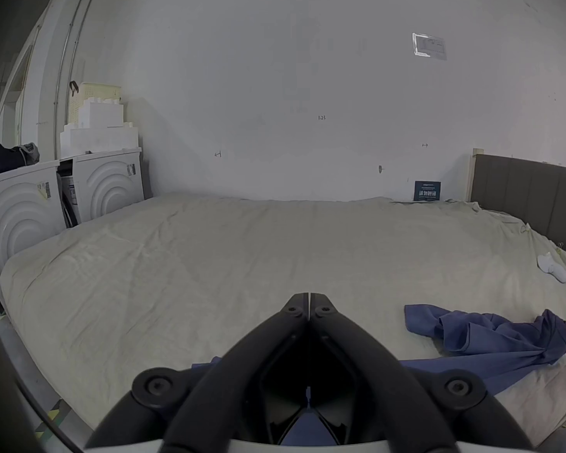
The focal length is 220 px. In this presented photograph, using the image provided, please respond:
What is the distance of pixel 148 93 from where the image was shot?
4.076 feet

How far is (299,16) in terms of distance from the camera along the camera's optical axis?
87.8cm

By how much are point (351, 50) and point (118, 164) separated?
1.555 m

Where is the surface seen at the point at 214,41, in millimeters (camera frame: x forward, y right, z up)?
(1027, -486, 1154)

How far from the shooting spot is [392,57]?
86.6cm

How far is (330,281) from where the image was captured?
1.570 ft

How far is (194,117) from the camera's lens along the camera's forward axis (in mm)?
1236

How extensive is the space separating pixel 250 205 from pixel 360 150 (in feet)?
2.183

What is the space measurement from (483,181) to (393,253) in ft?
2.742

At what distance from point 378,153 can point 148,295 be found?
119.8 cm

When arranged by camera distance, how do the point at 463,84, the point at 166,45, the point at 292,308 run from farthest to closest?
the point at 166,45
the point at 463,84
the point at 292,308

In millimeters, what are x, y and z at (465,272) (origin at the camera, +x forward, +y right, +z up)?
(418, 453, -134)

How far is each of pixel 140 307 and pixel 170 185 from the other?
1262mm

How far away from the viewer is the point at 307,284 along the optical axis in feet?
1.559

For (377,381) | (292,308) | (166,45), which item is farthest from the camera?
(166,45)

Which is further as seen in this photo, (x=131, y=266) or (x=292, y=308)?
(x=131, y=266)

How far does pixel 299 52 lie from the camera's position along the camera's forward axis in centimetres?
97.1

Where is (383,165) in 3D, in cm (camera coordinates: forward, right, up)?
(110.5, 55.8, 33.6)

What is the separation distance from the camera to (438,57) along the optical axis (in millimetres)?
784

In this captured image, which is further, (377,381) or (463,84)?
(463,84)

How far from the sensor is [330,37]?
900 mm

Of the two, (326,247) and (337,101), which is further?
(337,101)

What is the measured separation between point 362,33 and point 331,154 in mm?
769
